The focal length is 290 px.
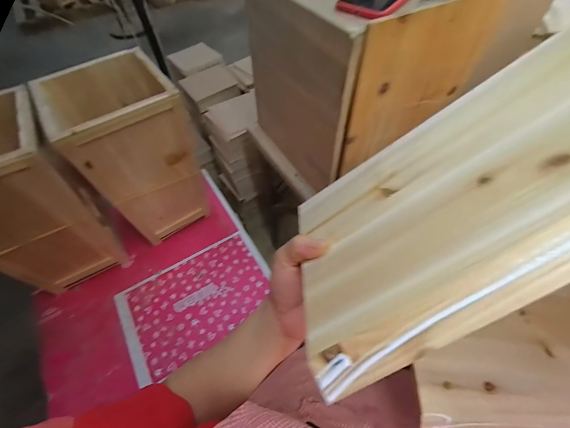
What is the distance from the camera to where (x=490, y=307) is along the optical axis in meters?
0.15

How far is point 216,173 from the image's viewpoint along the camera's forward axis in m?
1.30

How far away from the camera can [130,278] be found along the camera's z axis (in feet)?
2.72

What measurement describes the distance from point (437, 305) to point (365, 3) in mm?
557

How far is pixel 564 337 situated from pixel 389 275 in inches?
18.38

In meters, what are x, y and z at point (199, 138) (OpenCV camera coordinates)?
(-0.342, -0.303, 1.167)

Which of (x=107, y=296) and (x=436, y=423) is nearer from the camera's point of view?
(x=436, y=423)

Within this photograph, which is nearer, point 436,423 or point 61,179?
point 436,423

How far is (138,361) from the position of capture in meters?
0.72

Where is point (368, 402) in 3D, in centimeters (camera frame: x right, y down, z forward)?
(15.2, 34.3, 53.0)

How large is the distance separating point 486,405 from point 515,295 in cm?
38.3

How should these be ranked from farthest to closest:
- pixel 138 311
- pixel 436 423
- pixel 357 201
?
pixel 138 311, pixel 436 423, pixel 357 201

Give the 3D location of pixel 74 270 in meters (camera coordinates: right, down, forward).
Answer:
(-0.567, 0.153, 0.784)

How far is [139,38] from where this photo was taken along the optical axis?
1.35 meters

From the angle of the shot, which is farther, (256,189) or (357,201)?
(256,189)

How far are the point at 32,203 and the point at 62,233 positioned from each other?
113mm

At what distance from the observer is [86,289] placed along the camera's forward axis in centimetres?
82.1

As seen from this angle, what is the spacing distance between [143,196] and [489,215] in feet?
2.50

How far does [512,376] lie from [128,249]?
35.70 inches

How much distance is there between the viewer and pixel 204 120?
104.5 centimetres

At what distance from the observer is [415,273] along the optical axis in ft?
0.59

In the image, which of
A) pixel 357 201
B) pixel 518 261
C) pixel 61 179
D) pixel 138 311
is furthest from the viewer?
pixel 138 311

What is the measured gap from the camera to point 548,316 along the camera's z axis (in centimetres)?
46.8
